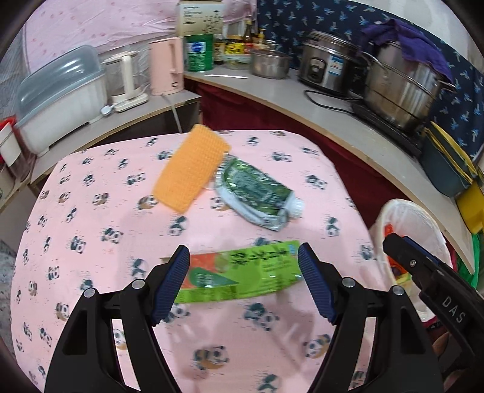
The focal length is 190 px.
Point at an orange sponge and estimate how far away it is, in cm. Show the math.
Position in the image: (188, 169)
Edges: (166, 206), (215, 133)
Size in the image = √((215 - 166)² + (206 - 133)²) = 88 px
Physical size ≈ 12.6 cm
Depth = focal length × physical size / size in the image = 190 × 12.6 / 88 = 27.2 cm
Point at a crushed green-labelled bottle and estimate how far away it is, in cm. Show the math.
Position in the image: (257, 193)
Edges: (216, 173), (292, 217)
Size in the image = √((292 - 216)² + (217 - 173)²) = 88 px
Physical size ≈ 12.4 cm
Depth = focal length × physical size / size in the image = 190 × 12.4 / 88 = 26.8 cm
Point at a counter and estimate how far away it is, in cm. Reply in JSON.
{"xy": [326, 103], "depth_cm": 52.4}
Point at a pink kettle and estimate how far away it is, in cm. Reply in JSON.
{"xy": [168, 66], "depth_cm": 53.9}
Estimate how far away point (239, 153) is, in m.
0.343
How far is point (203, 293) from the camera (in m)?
0.169
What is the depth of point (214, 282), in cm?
17.5
